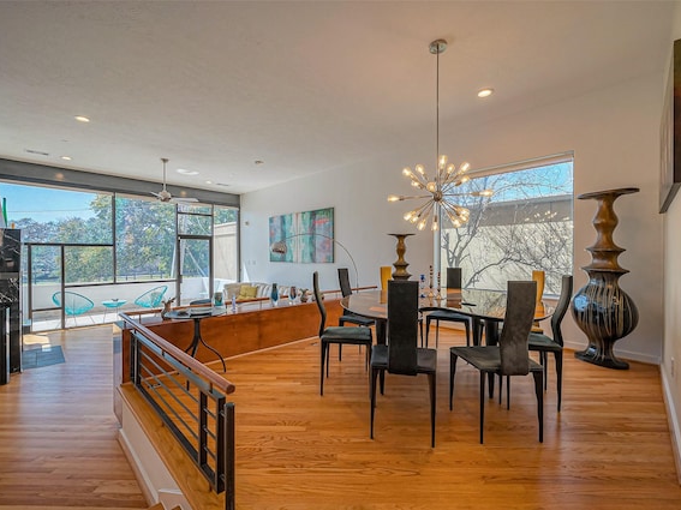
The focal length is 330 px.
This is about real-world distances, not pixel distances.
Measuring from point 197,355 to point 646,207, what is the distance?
5.00 m

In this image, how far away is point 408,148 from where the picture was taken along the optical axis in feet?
18.0

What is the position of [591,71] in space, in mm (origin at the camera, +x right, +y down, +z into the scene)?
(2476, -1817, 3291)

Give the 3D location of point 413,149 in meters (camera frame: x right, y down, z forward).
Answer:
(1.20, -1.75, 5.44)

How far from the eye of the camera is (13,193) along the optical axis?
18.8 ft

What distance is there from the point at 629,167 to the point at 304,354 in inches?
163

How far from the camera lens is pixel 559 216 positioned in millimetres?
4161

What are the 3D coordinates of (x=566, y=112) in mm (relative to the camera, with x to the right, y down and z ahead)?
(2671, -1696, 3942)

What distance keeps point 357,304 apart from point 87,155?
5607 mm

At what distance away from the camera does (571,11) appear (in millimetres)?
2407

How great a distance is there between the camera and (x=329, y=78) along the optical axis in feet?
10.7

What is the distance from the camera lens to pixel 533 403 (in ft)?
8.82

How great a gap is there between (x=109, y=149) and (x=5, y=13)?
3.31 metres

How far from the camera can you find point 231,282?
356 inches

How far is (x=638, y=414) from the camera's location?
2.49 meters

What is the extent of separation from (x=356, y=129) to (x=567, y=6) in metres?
2.67

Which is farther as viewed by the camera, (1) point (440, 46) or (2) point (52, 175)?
(2) point (52, 175)

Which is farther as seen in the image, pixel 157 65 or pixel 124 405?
pixel 157 65

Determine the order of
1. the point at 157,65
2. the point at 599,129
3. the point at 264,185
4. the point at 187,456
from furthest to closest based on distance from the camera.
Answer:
the point at 264,185 > the point at 599,129 > the point at 157,65 > the point at 187,456

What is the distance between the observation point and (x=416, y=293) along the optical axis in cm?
221

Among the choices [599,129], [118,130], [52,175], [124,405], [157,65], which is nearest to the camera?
[124,405]

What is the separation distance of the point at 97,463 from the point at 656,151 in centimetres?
562
